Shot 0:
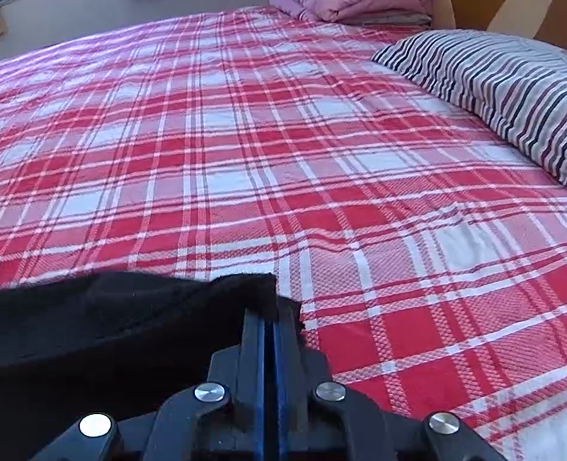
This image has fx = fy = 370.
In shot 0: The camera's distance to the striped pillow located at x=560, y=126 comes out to 33.8 cm.
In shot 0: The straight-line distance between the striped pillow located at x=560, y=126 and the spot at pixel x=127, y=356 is 47.9 cm.
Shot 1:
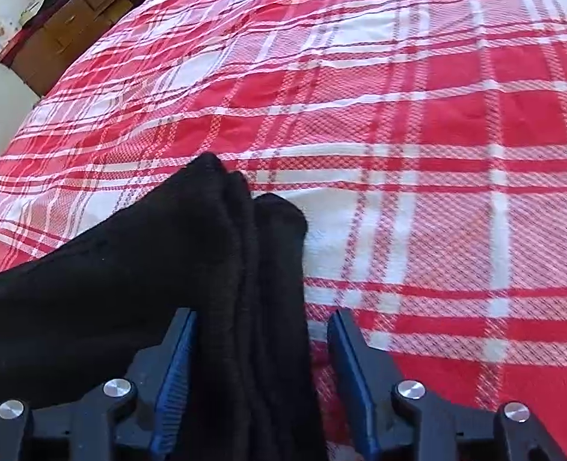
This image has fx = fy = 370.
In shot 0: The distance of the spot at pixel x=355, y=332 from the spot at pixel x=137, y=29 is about 138.5 cm.
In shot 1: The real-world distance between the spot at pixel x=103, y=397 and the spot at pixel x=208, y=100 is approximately 22.6 cm.
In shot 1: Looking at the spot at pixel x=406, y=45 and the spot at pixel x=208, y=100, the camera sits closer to the spot at pixel x=406, y=45.
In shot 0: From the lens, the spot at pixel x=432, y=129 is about 46.1 cm away.
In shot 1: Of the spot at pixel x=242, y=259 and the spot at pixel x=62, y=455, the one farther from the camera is the spot at pixel x=242, y=259.
